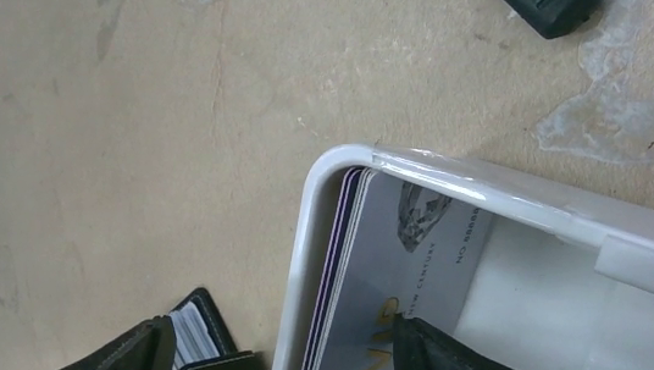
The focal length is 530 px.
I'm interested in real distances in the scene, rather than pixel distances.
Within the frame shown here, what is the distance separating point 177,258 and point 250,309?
54mm

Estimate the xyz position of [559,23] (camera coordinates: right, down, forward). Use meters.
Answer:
(0.061, -0.042, 0.147)

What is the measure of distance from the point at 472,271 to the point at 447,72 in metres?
0.065

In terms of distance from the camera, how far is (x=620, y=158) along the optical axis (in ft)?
0.494

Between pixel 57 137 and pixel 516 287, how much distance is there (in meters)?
0.289

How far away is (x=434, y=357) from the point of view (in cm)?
12.6

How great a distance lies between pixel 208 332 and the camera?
9.92 inches

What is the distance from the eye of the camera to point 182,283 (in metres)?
0.269

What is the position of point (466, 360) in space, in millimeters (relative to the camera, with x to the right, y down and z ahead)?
(29, 37, 111)

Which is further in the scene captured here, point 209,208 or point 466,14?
point 209,208

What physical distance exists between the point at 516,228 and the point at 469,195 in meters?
0.063

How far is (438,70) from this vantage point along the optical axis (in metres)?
0.178

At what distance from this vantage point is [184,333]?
0.832 feet

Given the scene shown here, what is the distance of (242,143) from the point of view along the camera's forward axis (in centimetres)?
23.3

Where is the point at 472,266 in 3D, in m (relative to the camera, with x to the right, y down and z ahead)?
(0.046, 0.026, 0.170)

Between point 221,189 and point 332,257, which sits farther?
point 221,189

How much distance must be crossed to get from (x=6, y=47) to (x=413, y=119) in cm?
31.5

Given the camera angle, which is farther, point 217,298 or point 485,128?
point 217,298

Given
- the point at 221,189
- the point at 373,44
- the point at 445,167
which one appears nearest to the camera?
the point at 445,167

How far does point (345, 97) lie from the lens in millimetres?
200

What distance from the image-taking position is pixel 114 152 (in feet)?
0.963

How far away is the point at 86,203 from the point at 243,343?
0.146 meters

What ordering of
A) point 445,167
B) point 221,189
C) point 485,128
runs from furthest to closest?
point 221,189, point 485,128, point 445,167
